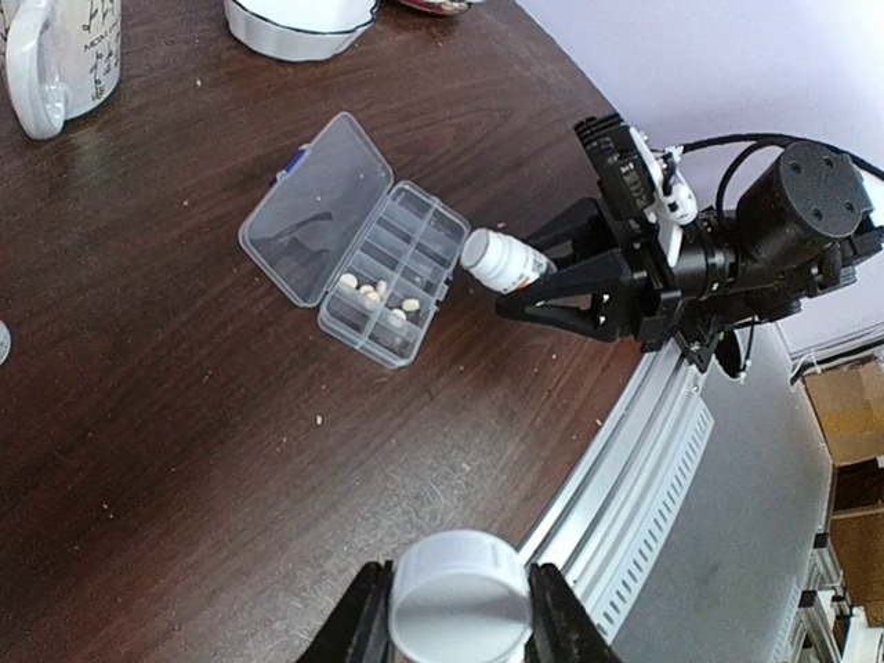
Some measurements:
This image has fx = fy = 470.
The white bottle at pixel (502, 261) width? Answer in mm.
32 mm
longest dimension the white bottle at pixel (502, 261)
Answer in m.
0.05 m
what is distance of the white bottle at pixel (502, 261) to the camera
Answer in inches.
10 in
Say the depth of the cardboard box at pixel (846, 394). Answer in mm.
611 mm
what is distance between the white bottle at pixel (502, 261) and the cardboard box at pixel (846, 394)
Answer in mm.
756 mm
